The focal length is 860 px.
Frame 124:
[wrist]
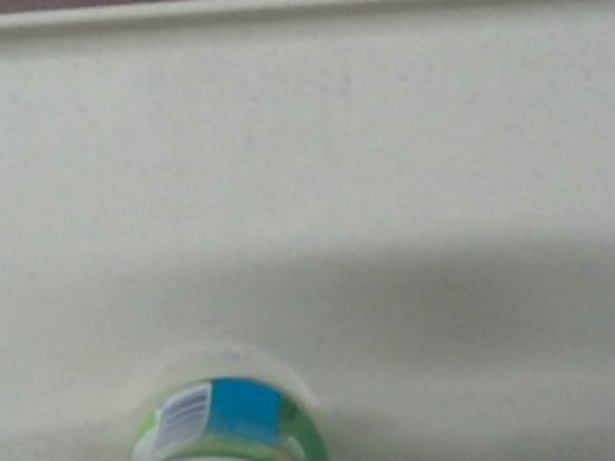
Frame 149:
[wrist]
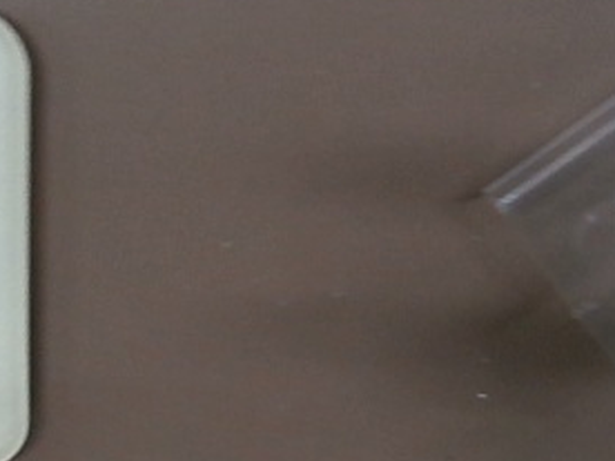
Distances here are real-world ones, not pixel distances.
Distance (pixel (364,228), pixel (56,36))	194 mm.
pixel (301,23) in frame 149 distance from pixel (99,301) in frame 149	191 mm.
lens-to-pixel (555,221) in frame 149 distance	483 mm.
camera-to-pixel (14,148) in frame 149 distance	454 mm.
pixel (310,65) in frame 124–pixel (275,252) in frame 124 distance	49 mm.
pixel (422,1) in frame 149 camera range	447 mm.
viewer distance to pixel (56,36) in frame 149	442 mm.
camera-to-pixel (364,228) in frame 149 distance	479 mm.
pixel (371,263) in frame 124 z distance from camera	223 mm.
